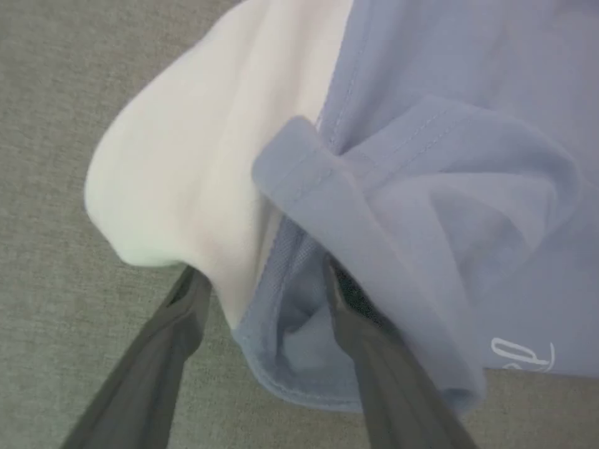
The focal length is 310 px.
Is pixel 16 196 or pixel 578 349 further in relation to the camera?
pixel 578 349

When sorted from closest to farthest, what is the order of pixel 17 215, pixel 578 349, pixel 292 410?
pixel 17 215, pixel 292 410, pixel 578 349

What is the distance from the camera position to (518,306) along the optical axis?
0.149 metres

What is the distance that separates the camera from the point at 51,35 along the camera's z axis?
4.18 inches

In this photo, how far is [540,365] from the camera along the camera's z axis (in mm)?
157

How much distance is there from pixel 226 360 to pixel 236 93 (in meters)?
0.102

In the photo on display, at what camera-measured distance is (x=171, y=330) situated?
0.231ft

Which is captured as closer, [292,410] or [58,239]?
[58,239]

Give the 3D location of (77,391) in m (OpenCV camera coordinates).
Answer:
(-0.080, 0.061, 0.106)

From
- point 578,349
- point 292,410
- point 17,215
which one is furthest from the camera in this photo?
point 578,349

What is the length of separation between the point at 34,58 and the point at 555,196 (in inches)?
8.66

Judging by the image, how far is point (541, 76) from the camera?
0.167 m

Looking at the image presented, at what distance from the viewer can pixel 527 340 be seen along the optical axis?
15.1 centimetres

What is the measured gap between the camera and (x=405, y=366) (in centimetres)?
6.8

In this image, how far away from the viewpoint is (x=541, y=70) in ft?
0.547

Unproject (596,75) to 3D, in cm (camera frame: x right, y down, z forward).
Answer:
(17.4, -8.7, 17.8)

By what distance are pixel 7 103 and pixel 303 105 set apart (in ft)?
0.352

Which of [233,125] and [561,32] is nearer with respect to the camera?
[233,125]

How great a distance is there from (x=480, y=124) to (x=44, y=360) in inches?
7.48

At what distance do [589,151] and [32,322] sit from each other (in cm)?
26.9

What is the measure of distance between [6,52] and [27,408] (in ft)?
0.428

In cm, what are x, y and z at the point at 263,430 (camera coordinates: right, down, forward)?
(-1.5, 8.4, 12.5)

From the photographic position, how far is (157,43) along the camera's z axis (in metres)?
0.118
